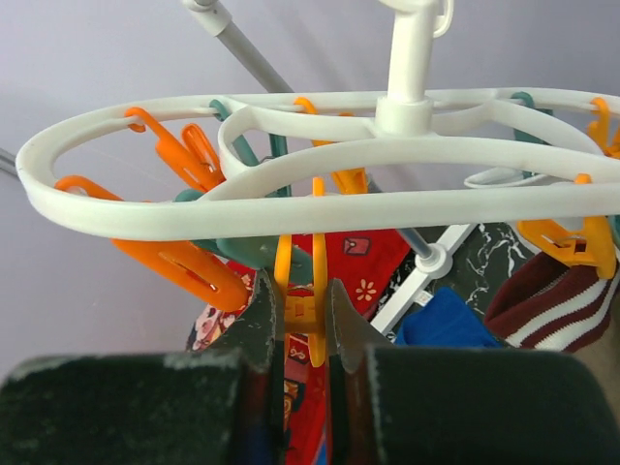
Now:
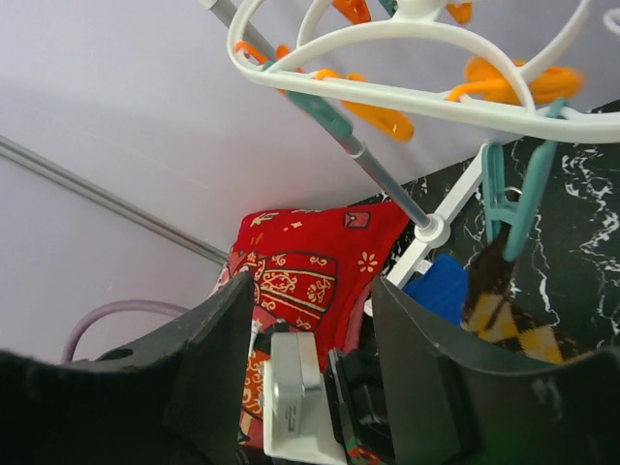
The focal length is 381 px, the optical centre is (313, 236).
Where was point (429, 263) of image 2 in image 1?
[429, 295]
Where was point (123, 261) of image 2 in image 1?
[110, 274]
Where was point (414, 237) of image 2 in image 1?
[414, 267]
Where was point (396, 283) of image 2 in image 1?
[395, 314]
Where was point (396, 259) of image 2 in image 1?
[395, 288]
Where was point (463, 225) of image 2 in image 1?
[466, 257]
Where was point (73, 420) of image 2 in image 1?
on the gripper
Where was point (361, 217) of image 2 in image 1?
[361, 244]
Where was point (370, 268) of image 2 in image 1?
[368, 297]
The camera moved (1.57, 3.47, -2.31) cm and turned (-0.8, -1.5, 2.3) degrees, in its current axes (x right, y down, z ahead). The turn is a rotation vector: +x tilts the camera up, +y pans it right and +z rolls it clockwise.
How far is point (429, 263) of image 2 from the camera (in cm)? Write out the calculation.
Same point in image 1: (429, 295)
Lens distortion: small
With the camera's turn undone = (429, 295) rotated by (0.8, 1.5, -2.3) degrees = (442, 285)
Disparity in y = 285 - 263 = 22 px
Pixels from centre = 285 - 236 = 49 px
Depth = (focal length × move down - pixels from centre × move ahead) / disparity = (381 × 3.47 - 49 × (-2.31)) / 22 = (1322.07 - (-113.19)) / 22 = 1435.26 / 22 = 65.2 cm
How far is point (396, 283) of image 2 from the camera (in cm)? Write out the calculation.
Same point in image 1: (395, 314)
Lens distortion: small
With the camera's turn undone = (395, 314) rotated by (0.8, 1.5, -2.3) degrees = (408, 305)
Disparity in y = 305 - 283 = 22 px
Pixels from centre = 305 - 236 = 69 px
Depth = (focal length × move down - pixels from centre × move ahead) / disparity = (381 × 3.47 - 69 × (-2.31)) / 22 = (1322.07 - (-159.39)) / 22 = 1481.46 / 22 = 67.3 cm
